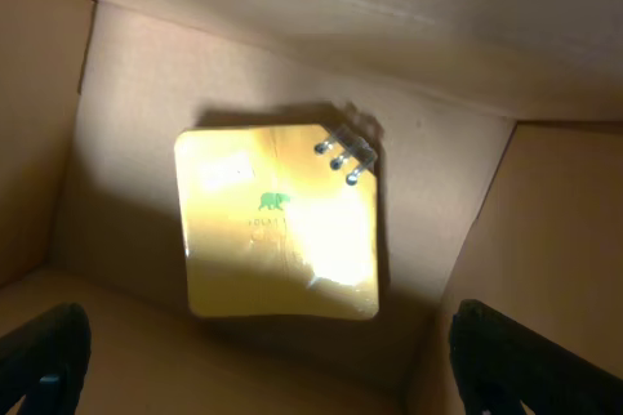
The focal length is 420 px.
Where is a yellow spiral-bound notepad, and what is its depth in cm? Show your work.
Pixel: (276, 210)
Opposite edges: (182, 224), (374, 221)
Size in the image = sqrt((374 - 182)**2 + (224 - 221)**2) = 192 px
Physical size ~ 7.9 cm
Distance = focal length * physical size / size in the image = 420 * 7.9 / 192 = 17.3 cm
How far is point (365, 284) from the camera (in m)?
0.167
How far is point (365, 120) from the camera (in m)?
0.173
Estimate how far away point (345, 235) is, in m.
0.167
